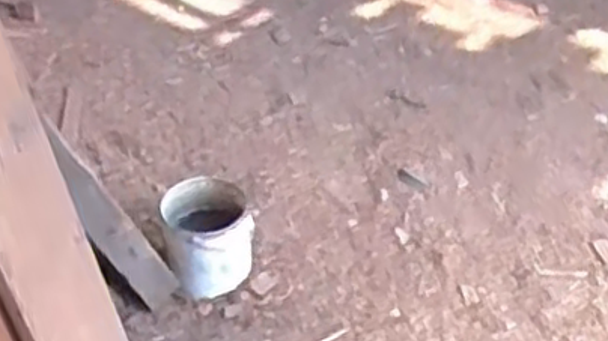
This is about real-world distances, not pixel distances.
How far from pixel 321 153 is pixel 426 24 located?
0.62 m

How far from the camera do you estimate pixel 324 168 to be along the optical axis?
2.22 metres

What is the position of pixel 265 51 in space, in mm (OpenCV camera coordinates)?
(-105, -327, 2612)

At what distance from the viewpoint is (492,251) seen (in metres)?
1.97

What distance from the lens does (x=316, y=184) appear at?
217.6 cm

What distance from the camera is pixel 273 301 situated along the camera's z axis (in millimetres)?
1880

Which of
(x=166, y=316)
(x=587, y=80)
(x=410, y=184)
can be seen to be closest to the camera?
(x=166, y=316)

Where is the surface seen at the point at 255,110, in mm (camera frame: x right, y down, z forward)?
(-130, -160, 2533)

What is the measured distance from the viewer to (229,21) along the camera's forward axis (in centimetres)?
273.5

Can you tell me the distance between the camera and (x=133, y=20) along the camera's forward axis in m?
2.81

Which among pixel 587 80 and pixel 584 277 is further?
pixel 587 80

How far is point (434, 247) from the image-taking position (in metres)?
1.99

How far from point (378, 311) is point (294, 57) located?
0.93 meters

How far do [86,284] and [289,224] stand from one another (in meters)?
0.78

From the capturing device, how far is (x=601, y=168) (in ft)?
7.01

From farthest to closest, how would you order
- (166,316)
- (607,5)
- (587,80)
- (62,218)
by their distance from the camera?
(607,5) > (587,80) > (166,316) > (62,218)

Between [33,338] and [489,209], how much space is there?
3.589ft

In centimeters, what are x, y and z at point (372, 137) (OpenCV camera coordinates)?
(16.7, -8.1, 232.3)

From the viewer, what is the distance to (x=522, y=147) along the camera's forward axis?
2216 mm

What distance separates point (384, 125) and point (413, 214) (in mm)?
351

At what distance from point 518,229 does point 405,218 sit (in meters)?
0.24

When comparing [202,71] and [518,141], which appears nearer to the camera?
[518,141]

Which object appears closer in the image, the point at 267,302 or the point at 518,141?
the point at 267,302
